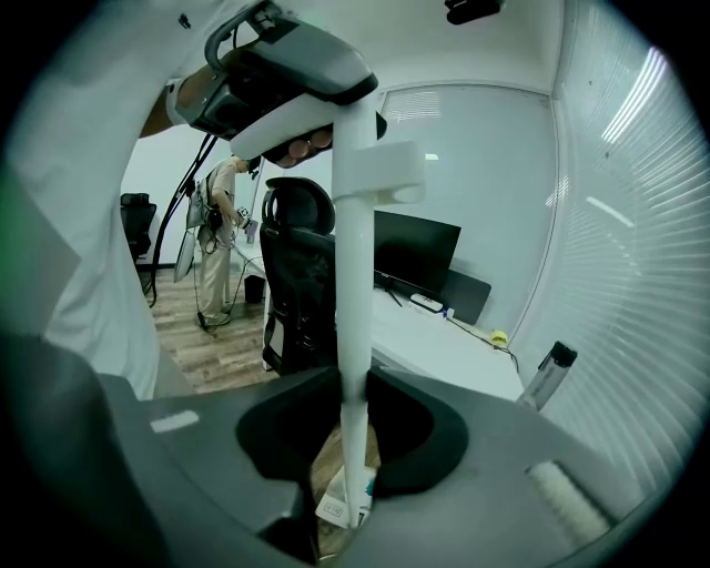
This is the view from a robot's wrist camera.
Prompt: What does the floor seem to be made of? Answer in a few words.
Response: Wood or wood-look planks

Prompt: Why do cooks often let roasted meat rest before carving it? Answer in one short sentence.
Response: Resting helps the meat keep more of its juices when it is cut.

Prompt: What distance is the spot at column 383, row 172 from the camera at, in centimetres? Round it.
Response: About 8 cm

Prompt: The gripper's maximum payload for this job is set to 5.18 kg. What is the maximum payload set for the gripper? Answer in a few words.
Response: 5.18 kg

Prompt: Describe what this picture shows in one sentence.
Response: A fisheye view of an office shows a hand-held device with a white pole in front, with a black chair, a white desk with a monitor, and a person standing in the background.

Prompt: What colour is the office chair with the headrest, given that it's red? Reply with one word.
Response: Black

